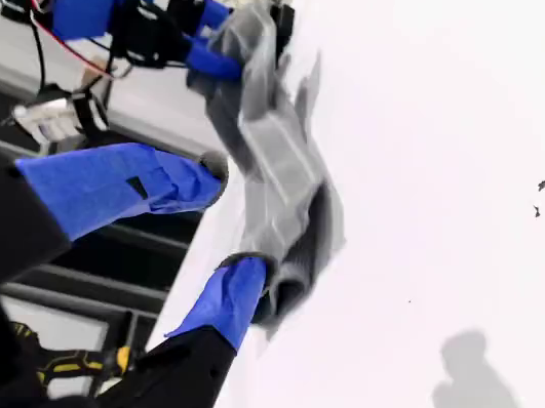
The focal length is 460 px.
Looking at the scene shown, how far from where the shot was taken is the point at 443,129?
19.0 centimetres

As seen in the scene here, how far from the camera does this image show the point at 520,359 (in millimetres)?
121

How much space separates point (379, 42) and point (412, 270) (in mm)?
178

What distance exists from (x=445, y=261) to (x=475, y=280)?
0.056 ft

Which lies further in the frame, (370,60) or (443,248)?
(370,60)

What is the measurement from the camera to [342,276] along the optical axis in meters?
0.23

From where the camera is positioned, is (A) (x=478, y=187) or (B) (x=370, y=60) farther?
(B) (x=370, y=60)

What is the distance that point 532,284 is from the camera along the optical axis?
12.5cm

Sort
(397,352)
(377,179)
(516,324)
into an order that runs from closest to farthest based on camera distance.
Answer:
(516,324) → (397,352) → (377,179)

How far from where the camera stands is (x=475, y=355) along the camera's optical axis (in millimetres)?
135

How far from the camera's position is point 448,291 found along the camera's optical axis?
155mm

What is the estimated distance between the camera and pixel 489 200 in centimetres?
15.1

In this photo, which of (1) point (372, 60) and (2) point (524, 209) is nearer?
(2) point (524, 209)

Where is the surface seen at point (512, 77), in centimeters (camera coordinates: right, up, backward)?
(8.4, 4.4, -15.9)

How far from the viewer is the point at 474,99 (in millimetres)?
177

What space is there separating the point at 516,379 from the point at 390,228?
3.62 inches

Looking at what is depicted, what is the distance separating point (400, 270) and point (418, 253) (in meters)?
0.01

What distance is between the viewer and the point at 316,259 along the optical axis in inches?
10.74

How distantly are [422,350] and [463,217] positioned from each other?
48mm

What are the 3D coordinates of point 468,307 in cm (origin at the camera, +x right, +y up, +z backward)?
(6.2, -3.3, -14.4)

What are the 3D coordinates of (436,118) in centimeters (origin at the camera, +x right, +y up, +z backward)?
(7.1, 3.7, -19.8)

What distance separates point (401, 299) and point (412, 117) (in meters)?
0.09

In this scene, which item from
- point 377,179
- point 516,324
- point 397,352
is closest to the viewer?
point 516,324
